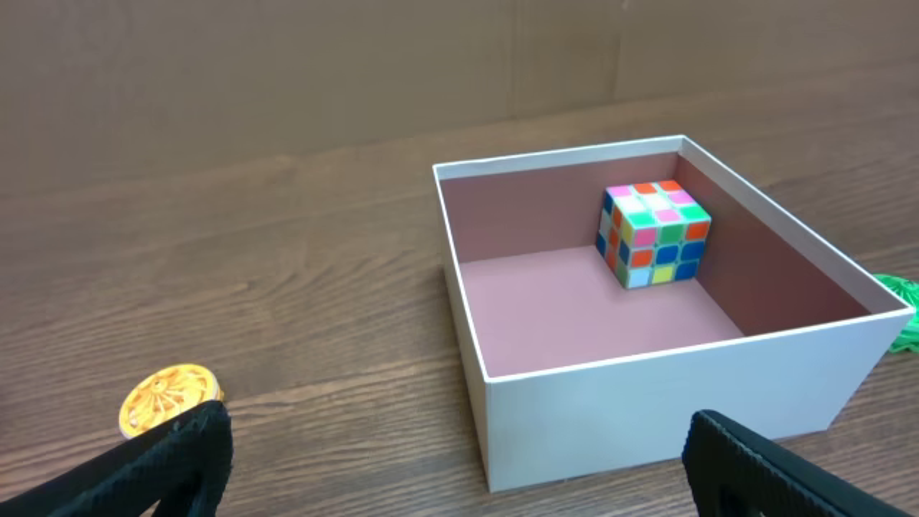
Input: how much distance between gripper fingers and the many-coloured puzzle cube located at (655, 223)
A. 52.6 centimetres B. 26.5 centimetres
Output: B. 26.5 centimetres
Input: how much distance between gripper fingers and the box located at (754, 342)
A. 15.1 centimetres B. 46.6 centimetres C. 26.6 centimetres
Output: A. 15.1 centimetres
